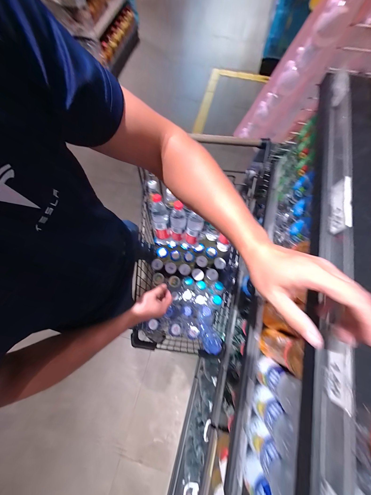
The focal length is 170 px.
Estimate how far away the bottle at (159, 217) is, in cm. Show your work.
Opposite edges: (157, 193), (161, 240)
True size ≈ 19.4 cm
Apparent size = sqrt((161 - 157)^2 + (240 - 193)^2) = 47 px
Depth = focal length * true size / apparent size = 170 * 19.4 / 47 = 70.2 cm
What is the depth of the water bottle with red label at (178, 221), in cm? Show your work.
Opposite edges: (178, 200), (178, 241)
True size ≈ 17.2 cm
Apparent size = 241 - 200 = 41 px
Depth = focal length * true size / apparent size = 170 * 17.2 / 41 = 71.3 cm
